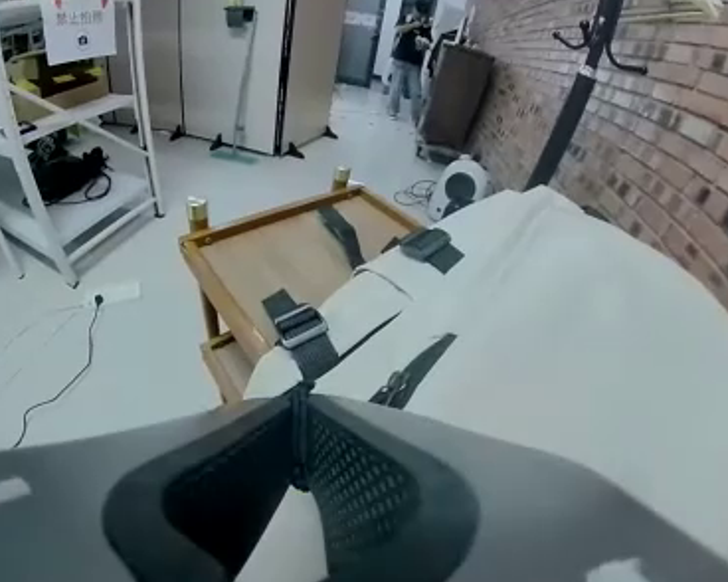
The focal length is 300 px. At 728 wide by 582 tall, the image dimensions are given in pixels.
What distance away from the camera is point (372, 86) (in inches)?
171.99

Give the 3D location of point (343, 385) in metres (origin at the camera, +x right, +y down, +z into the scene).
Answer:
(-0.011, 0.056, 0.177)

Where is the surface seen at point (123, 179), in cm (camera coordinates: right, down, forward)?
(-116.5, -53.1, 110.0)

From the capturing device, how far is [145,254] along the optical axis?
106.0cm

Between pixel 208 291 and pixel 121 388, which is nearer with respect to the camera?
pixel 208 291

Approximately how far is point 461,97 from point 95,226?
9.025 feet

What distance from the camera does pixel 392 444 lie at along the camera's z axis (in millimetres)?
80

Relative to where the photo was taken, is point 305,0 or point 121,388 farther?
point 305,0

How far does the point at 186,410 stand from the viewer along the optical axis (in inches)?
29.09

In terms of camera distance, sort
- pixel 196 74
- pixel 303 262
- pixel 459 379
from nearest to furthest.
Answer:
pixel 459 379
pixel 303 262
pixel 196 74

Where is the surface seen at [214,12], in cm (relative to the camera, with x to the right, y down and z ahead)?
(-91.3, -183.4, 130.5)

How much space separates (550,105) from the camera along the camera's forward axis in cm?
121.0

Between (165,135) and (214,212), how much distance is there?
4.358ft

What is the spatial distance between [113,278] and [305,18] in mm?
1953

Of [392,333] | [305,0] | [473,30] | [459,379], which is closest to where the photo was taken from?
[459,379]

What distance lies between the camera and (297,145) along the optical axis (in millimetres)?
2211

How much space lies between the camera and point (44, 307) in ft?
2.405

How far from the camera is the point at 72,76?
0.599 metres

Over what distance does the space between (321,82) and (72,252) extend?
2.203m

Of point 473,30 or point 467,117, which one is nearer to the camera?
point 467,117

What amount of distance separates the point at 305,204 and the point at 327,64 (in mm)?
2411

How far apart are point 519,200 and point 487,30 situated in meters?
3.514

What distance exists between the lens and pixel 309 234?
36.1 centimetres
